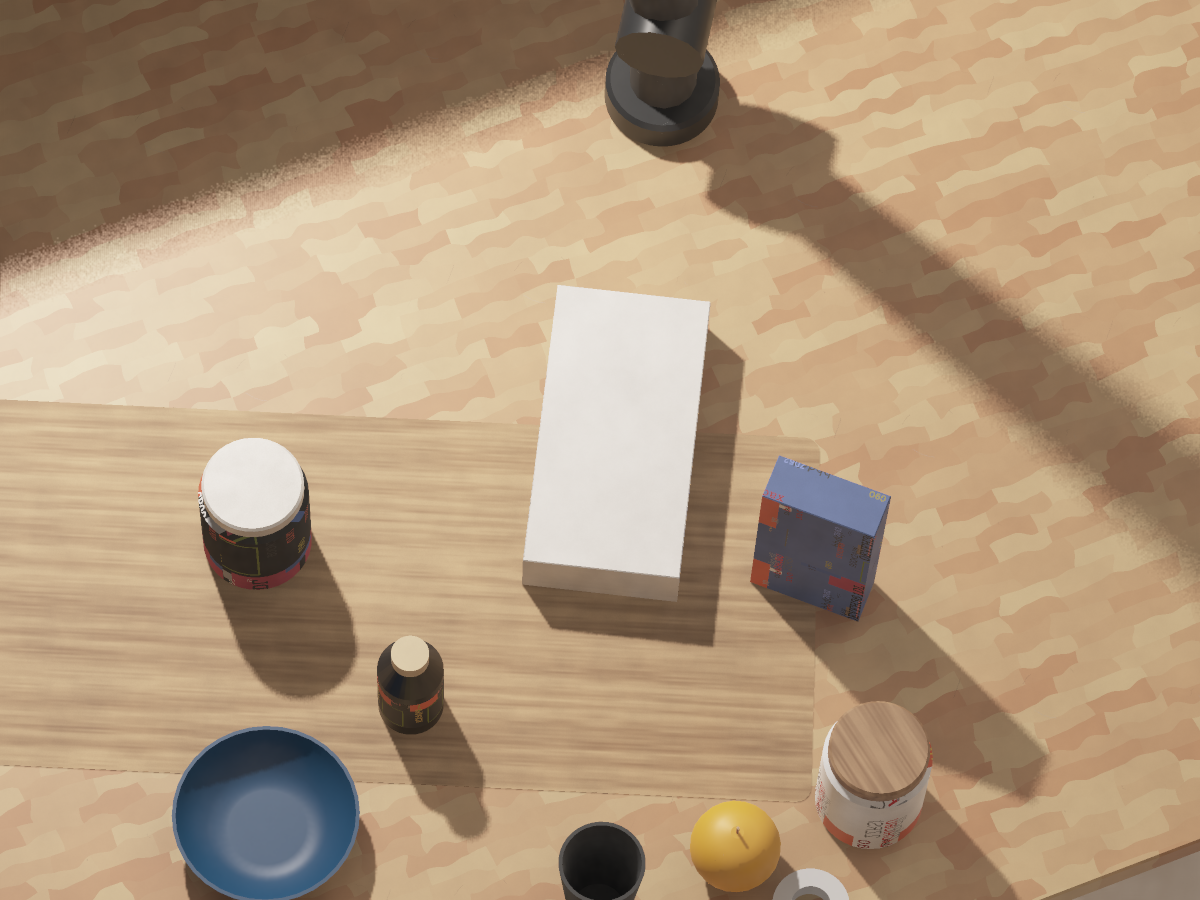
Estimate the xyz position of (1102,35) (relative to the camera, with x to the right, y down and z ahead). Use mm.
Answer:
(430, -355, 4425)

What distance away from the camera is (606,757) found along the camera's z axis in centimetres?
414.7

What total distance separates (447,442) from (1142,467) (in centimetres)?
57.3

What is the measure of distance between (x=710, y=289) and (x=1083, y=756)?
1.666ft

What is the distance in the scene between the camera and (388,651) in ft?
13.40

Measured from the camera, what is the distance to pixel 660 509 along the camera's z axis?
13.712ft

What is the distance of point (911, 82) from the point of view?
440.2 cm

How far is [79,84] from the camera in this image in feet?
14.37

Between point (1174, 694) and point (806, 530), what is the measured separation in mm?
347

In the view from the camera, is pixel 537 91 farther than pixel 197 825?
Yes

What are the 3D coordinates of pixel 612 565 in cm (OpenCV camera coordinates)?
(1.0, 9.3, 415.9)

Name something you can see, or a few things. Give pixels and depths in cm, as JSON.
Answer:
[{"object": "box", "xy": [616, 443], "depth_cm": 420.2}, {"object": "jar", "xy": [873, 775], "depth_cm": 401.9}]

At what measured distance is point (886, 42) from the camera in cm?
441.7

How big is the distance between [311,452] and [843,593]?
45.6cm

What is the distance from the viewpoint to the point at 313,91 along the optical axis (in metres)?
4.38

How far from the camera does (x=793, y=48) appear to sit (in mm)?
4412

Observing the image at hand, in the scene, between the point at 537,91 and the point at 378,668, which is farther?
the point at 537,91
